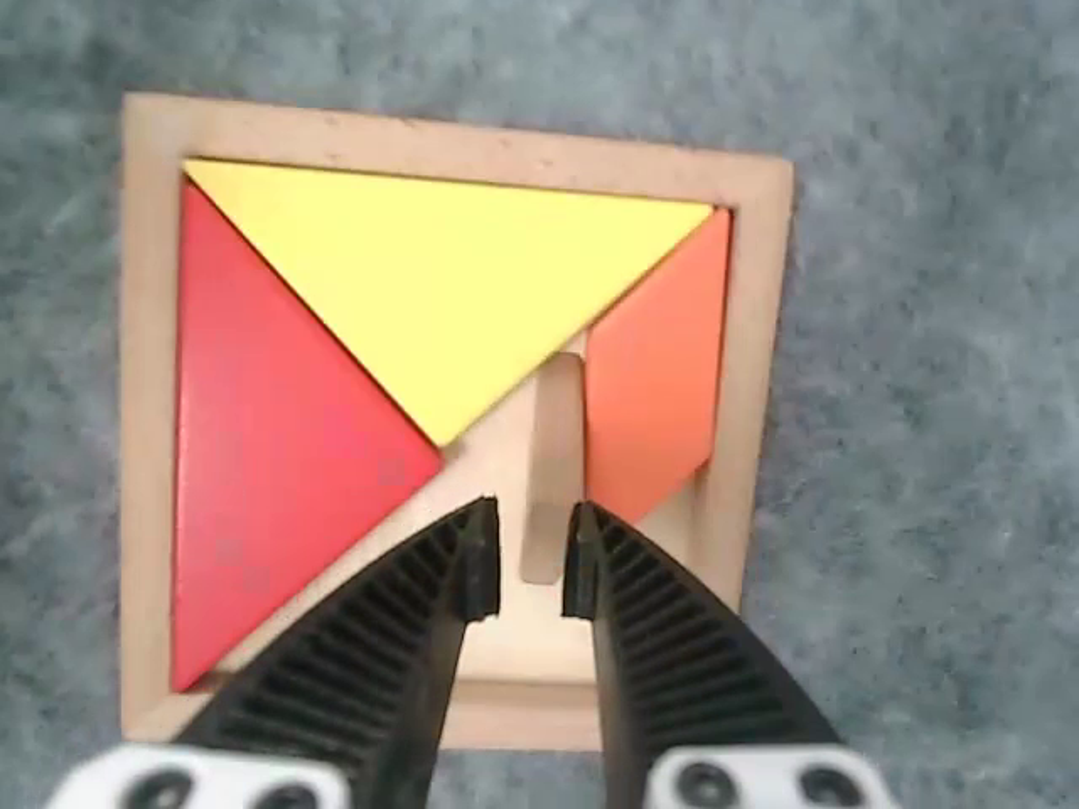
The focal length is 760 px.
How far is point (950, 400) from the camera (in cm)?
16.2
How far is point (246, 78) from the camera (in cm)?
14.1
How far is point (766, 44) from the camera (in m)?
0.149
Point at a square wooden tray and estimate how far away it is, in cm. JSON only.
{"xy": [526, 678], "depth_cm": 16.0}
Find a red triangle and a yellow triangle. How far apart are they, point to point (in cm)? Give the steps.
Red triangle: at (297, 454), depth ~ 14.3 cm
Yellow triangle: at (450, 285), depth ~ 14.0 cm
Difference across the image ~ 4.3 cm
Depth difference = 14.3 - 14.0 = 0.3 cm
Straight-line distance = sqrt(difference across the image**2 + depth difference**2) = sqrt(4.3**2 + 0.3**2) = 4.3 cm
